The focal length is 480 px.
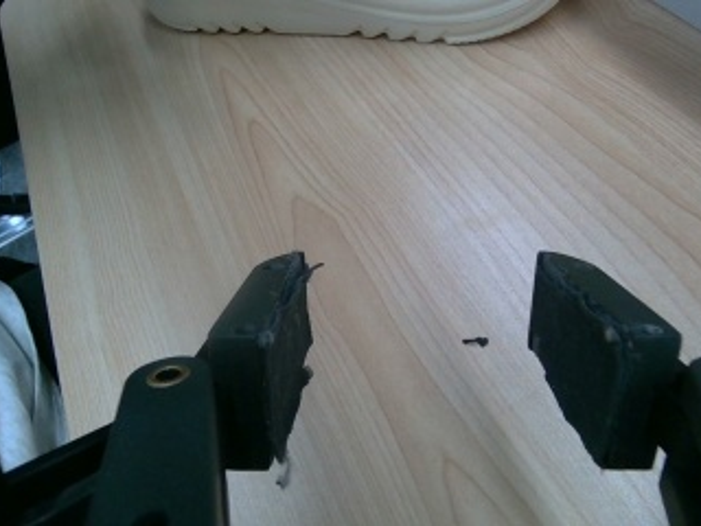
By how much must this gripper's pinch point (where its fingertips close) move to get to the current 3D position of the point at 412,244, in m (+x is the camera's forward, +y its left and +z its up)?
(0.081, -0.009, 0.016)

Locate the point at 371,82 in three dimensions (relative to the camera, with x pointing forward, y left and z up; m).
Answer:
(0.239, -0.011, 0.091)

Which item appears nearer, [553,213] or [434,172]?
[553,213]

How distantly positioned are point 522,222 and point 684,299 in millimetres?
62

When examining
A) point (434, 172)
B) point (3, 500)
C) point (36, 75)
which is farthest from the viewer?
point (36, 75)

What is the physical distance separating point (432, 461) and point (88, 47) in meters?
0.331

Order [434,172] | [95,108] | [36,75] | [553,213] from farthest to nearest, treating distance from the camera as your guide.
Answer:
[36,75], [95,108], [434,172], [553,213]

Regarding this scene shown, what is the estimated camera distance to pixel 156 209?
24.1 centimetres

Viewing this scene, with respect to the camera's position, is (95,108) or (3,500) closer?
(3,500)

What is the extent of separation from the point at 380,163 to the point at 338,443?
120 millimetres

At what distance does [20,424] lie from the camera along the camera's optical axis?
19.8 cm

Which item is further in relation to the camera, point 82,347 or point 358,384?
point 82,347

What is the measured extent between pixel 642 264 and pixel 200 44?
267mm

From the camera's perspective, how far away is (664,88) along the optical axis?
0.192m

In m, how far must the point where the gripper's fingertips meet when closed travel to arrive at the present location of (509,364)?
0.070

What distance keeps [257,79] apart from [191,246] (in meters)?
0.103

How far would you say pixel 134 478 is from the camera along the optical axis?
0.055 meters

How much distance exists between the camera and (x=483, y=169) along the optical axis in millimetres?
199

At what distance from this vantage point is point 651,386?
6.8 cm

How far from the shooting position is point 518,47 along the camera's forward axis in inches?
8.81

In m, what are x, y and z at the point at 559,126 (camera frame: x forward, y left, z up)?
(0.198, -0.090, 0.059)

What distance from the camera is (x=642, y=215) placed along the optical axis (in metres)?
0.172

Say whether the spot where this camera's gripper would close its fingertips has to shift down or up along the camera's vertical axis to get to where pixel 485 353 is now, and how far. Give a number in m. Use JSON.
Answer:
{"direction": "down", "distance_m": 0.024}

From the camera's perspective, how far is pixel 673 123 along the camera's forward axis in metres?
0.184

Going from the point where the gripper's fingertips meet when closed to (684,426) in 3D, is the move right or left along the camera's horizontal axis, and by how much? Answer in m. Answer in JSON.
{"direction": "right", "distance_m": 0.031}

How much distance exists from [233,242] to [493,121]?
0.129 m

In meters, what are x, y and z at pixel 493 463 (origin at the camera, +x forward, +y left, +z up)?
(0.151, -0.047, -0.065)
